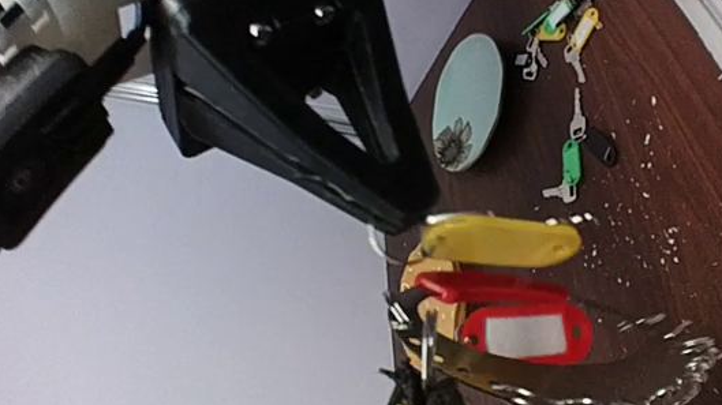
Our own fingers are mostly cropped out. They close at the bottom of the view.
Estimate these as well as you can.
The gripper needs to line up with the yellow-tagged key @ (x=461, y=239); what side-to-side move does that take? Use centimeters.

Right by 0.9cm

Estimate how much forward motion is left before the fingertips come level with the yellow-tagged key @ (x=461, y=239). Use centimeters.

About 3.5cm

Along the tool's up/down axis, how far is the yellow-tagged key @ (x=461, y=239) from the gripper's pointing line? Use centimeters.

Up by 1.9cm

